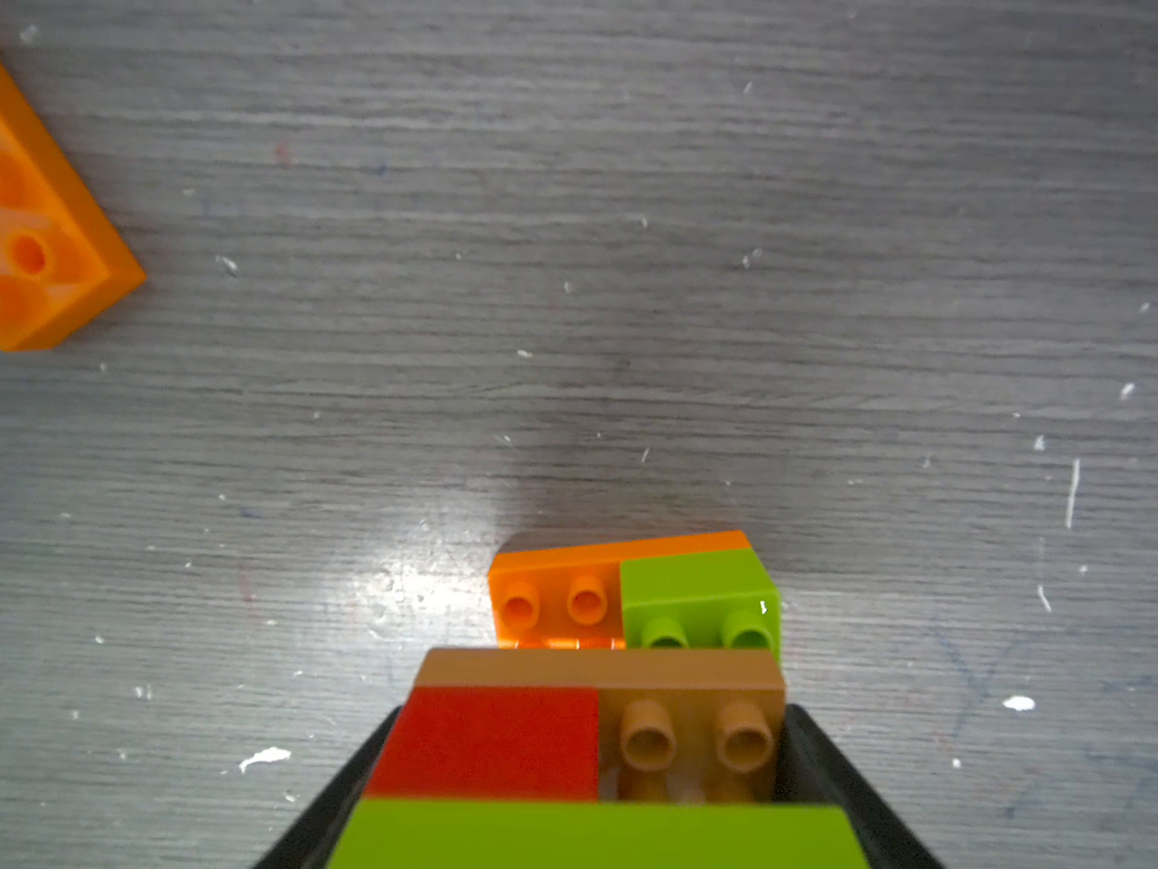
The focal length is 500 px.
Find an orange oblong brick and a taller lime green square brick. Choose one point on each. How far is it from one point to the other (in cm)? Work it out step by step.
Orange oblong brick: pixel (24, 244), depth ~ 9.8 cm
Taller lime green square brick: pixel (698, 600), depth ~ 9.8 cm
Offset across the image ~ 15.0 cm
Depth offset = 9.8 - 9.8 = 0.0 cm
Straight-line distance = sqrt(offset across the image**2 + depth offset**2) = sqrt(15.0**2 + 0.0**2) = 15.0 cm
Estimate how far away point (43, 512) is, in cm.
12.6
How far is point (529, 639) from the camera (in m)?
0.113
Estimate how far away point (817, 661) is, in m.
0.131
